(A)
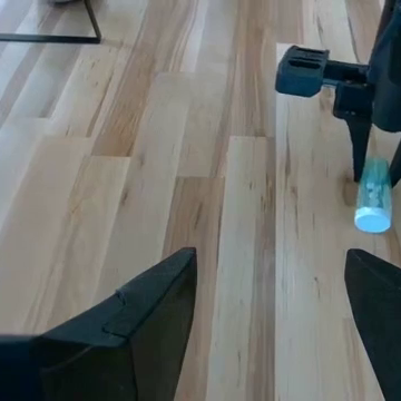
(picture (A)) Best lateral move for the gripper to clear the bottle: left.
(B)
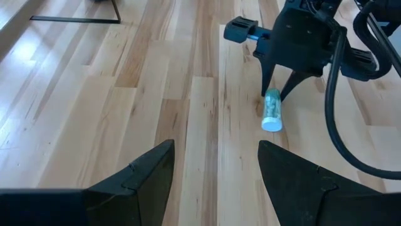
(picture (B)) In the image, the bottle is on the right.
